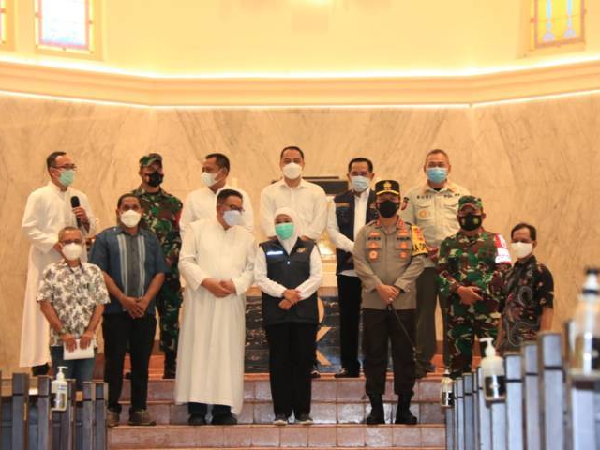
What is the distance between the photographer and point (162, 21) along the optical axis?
13.9m

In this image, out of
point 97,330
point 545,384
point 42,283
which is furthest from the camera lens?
point 97,330

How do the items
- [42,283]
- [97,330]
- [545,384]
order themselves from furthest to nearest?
[97,330]
[42,283]
[545,384]

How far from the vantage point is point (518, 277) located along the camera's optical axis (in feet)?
28.6

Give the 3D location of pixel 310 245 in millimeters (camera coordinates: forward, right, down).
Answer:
(9664, 89, 166)

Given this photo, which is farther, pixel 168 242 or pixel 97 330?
pixel 97 330

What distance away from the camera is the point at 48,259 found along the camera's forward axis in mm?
10192

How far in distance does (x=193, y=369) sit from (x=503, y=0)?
6.44 metres

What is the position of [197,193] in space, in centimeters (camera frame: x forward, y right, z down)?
(1033, -90, -28)

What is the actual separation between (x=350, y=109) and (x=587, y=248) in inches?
126

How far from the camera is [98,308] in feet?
29.8

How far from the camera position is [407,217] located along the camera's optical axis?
34.0 ft

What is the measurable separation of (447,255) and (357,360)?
1279 mm

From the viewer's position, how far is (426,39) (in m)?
13.9

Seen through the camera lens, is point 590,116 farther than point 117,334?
Yes

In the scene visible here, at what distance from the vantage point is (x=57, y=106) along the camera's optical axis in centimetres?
1305

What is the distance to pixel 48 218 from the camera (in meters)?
10.3

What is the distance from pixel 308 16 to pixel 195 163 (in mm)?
2250

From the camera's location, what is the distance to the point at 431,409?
31.8 feet

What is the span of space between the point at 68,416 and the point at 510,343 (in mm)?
3322

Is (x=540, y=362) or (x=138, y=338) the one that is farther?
(x=138, y=338)

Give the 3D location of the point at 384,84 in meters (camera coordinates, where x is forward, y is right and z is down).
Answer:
(13.70, 0.99, -1.63)

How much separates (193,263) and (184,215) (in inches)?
31.1
